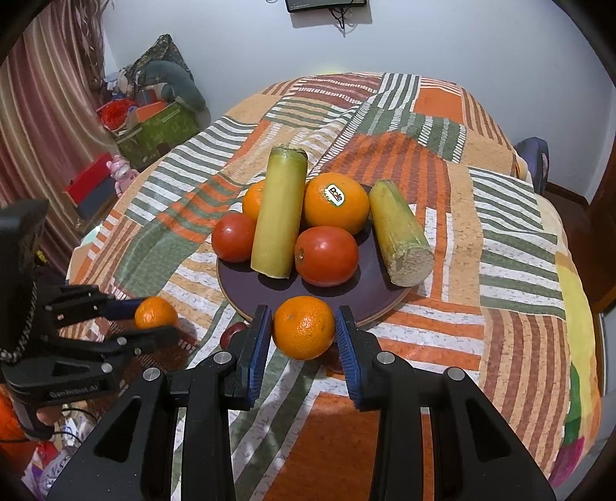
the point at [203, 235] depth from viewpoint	28 cm
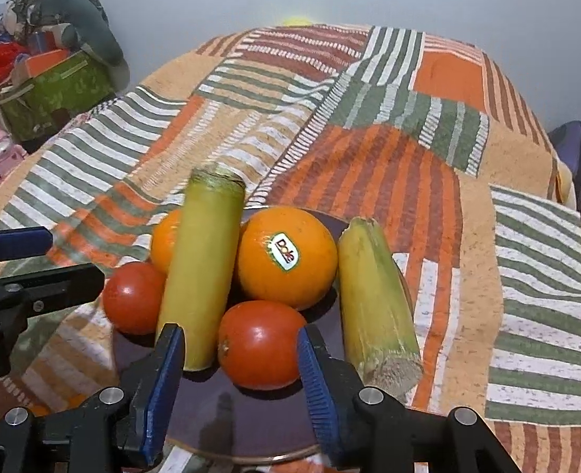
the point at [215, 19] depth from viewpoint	113 cm
